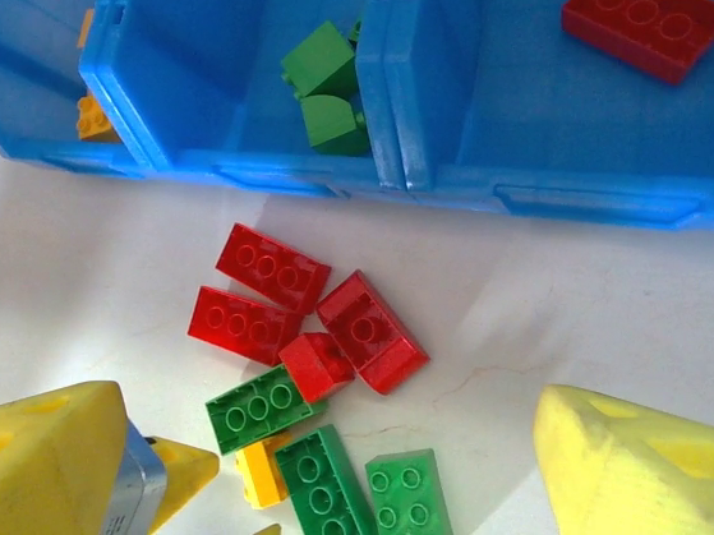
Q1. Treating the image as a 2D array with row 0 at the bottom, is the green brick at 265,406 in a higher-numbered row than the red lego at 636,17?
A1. no

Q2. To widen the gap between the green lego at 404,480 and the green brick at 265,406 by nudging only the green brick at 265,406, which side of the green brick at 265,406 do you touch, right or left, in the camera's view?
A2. right

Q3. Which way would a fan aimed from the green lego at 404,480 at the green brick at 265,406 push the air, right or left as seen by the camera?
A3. left

